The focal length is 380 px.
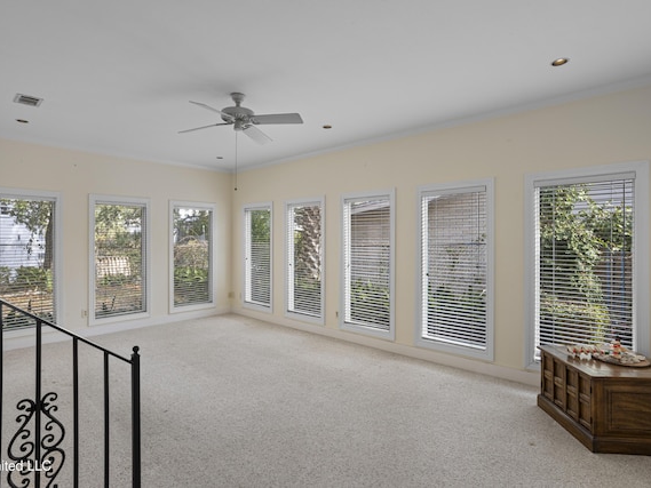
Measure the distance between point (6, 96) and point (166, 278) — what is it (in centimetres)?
343

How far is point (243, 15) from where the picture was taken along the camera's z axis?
235 cm

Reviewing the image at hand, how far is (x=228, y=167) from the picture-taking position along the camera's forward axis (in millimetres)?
6985

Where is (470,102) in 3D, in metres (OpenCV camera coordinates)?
(1.42, -1.38, 3.79)

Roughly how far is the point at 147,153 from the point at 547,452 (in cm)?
604

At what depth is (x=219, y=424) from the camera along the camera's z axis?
2920 millimetres

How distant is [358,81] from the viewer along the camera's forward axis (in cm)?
333

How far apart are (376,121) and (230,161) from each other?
9.98 ft

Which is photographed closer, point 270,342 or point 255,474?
point 255,474

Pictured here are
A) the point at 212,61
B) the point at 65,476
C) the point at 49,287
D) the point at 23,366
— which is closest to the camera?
the point at 65,476

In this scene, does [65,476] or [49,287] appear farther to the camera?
[49,287]

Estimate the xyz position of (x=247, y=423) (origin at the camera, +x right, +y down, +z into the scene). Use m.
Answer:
(-0.60, 1.38, 2.94)

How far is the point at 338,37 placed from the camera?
2616mm

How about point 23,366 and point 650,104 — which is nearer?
point 650,104

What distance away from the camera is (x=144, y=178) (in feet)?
19.9

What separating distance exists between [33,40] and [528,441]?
4.42m

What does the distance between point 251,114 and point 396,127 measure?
188 centimetres

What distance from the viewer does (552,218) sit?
3714 mm

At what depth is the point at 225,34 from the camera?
257cm

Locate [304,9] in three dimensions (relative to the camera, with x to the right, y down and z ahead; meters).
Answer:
(-0.12, -1.41, 2.31)

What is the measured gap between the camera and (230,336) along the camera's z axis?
5513 millimetres

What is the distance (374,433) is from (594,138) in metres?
3.14

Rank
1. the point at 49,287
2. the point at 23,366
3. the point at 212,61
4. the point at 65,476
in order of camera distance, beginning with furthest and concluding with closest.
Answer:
the point at 49,287 → the point at 23,366 → the point at 212,61 → the point at 65,476
